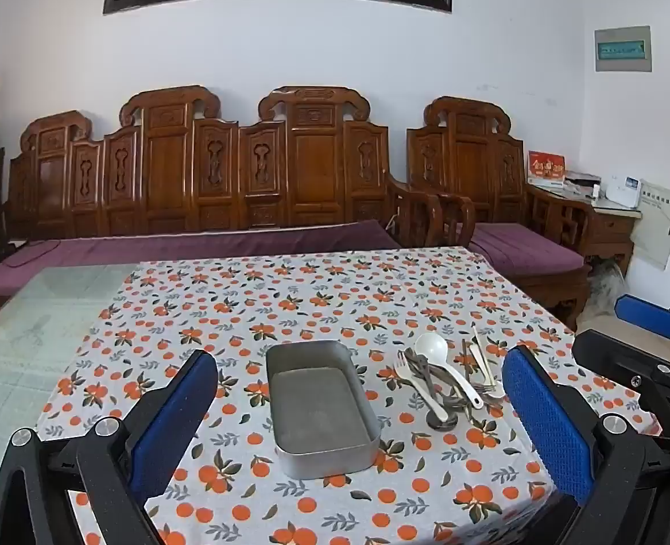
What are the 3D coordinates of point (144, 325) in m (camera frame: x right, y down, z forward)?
(-0.387, 0.111, 0.637)

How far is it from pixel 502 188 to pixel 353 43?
107.7 centimetres

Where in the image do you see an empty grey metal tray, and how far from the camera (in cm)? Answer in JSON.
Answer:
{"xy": [321, 413], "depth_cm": 46.2}

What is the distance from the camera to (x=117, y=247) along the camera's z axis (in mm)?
1314

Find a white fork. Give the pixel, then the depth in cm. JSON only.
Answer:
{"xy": [407, 374], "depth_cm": 54.0}

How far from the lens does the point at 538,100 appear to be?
5.419 feet

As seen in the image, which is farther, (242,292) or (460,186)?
(460,186)

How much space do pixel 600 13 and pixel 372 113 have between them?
5.704 feet

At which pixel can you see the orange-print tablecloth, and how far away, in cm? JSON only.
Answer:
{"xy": [303, 309], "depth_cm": 72.1}

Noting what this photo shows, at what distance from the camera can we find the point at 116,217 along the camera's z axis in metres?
1.450

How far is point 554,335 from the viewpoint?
0.612 meters

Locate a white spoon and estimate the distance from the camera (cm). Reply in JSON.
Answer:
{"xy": [433, 350], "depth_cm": 56.8}

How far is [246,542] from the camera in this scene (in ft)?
0.916

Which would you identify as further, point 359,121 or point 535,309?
point 359,121

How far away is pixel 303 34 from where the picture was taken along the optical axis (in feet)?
4.550

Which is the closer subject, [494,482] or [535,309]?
[494,482]

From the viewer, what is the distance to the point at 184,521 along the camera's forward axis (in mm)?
291

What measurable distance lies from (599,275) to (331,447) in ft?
6.134

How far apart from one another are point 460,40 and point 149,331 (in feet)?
6.166

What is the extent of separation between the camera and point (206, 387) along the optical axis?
0.362ft

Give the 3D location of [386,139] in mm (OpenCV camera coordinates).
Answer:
(239, -631, 1587)
